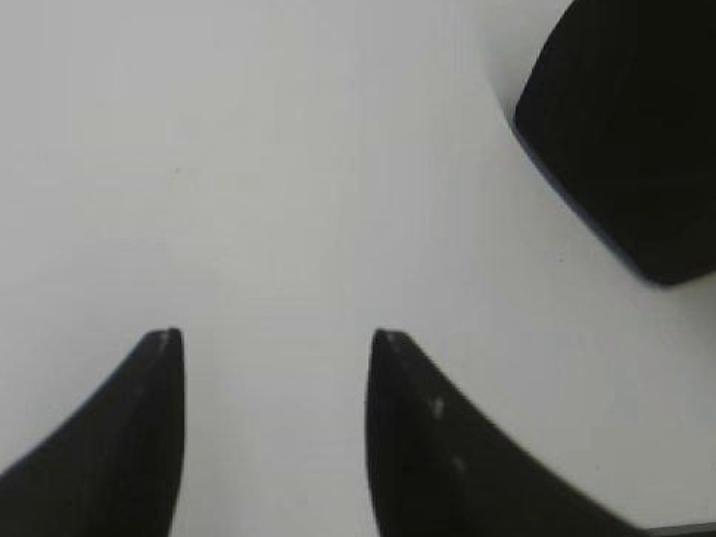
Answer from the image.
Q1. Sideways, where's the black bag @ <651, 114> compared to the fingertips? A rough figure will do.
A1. 0.19 meters to the right.

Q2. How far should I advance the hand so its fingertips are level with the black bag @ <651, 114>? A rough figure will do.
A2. 0.26 meters.

